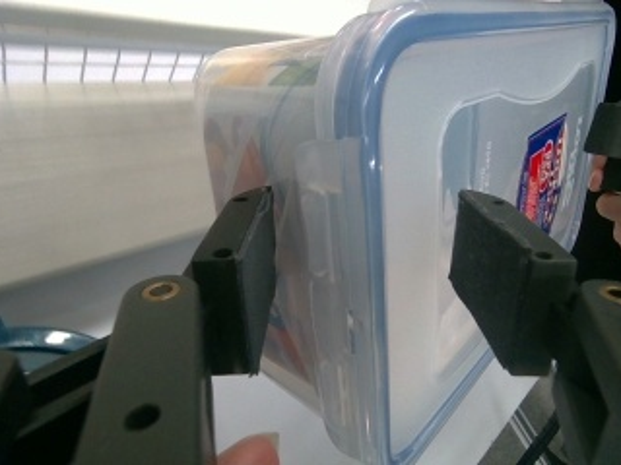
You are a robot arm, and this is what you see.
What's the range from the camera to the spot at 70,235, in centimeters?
approx. 29.0 cm

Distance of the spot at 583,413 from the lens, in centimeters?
approx. 6.3 cm

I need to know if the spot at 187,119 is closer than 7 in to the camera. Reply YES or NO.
NO

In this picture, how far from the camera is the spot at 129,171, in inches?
approx. 13.2 in

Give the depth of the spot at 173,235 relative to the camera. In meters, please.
approx. 0.327 m

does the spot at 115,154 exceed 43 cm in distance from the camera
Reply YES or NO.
NO

